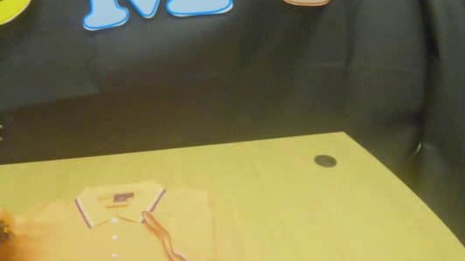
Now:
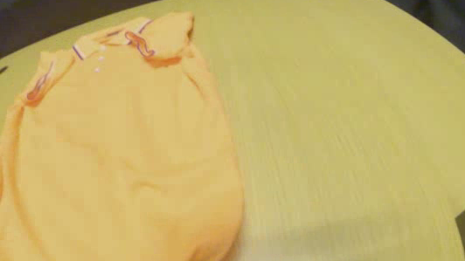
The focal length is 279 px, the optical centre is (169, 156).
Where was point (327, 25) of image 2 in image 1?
[339, 219]
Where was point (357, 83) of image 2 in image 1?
out of view
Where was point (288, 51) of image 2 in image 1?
out of view
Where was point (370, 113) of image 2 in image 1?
out of view
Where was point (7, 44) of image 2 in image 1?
out of view
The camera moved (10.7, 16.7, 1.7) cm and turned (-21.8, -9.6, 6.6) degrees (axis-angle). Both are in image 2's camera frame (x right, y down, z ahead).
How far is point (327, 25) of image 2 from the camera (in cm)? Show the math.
Match in image 1: (339, 219)
Lens distortion: too large to triangulate
Depth ≈ 33.3 cm
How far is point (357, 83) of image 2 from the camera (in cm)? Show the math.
Match in image 1: out of view, so can't triangulate
Depth ≈ 24.4 cm
